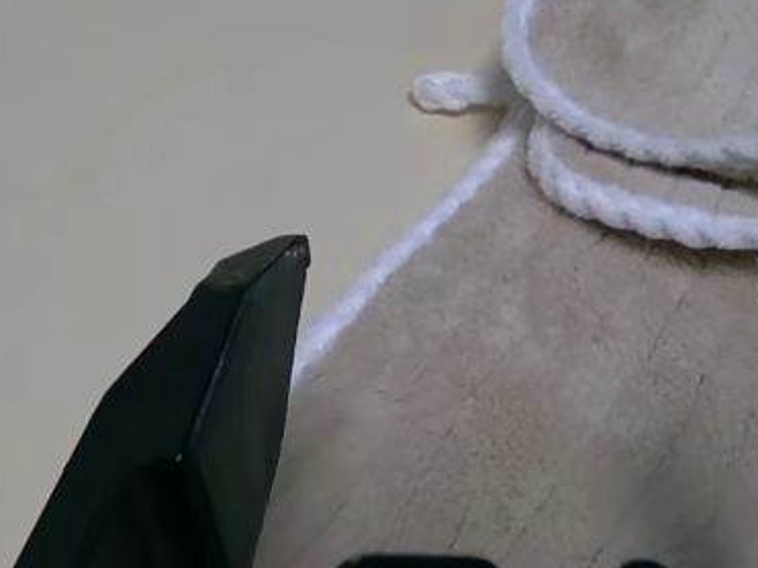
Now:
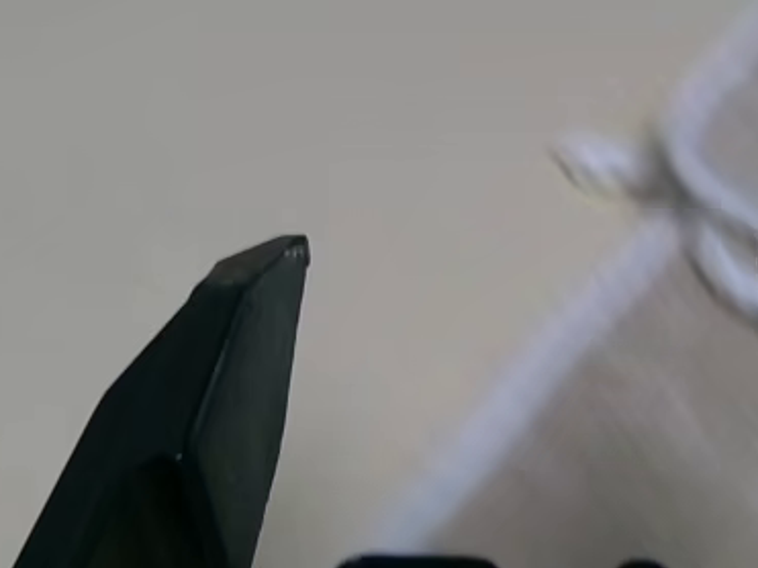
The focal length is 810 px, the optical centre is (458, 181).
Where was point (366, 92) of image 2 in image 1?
[212, 41]
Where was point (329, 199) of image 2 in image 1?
[163, 146]
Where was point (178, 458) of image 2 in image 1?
on the gripper
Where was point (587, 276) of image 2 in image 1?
[423, 195]
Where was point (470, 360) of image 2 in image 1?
hidden
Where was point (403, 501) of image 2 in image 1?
hidden
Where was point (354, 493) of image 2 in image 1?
hidden
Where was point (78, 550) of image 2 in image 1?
on the gripper
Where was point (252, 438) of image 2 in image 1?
on the gripper
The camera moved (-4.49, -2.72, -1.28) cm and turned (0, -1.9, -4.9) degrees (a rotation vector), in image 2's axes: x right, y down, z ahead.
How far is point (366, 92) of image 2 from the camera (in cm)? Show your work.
In image 1: (212, 41)
Lens distortion: small
Without the rotation = (212, 41) rotated by (0, 1.9, 4.9) degrees = (254, 23)
Disparity in x = 254 - 366 = -112 px
Pixels from centre = 254 - 458 = -204 px
Depth = (focal length * move right - pixels from centre * move ahead) / disparity = (810 * (-4.49) - (-204) * (-1.28)) / (-112) = (-3636.9 - 261.12) / (-112) = -3898.02 / (-112) = 34.8 cm
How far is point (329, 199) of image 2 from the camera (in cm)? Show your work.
In image 1: (163, 146)
Lens distortion: small
Without the rotation = (163, 146) rotated by (0, 1.9, 4.9) degrees = (197, 123)
Disparity in x = 197 - 329 = -132 px
Pixels from centre = 197 - 458 = -261 px
Depth = (focal length * move right - pixels from centre * move ahead) / disparity = (810 * (-4.49) - (-261) * (-1.28)) / (-132) = (-3636.9 - 334.08) / (-132) = -3970.98 / (-132) = 30.1 cm
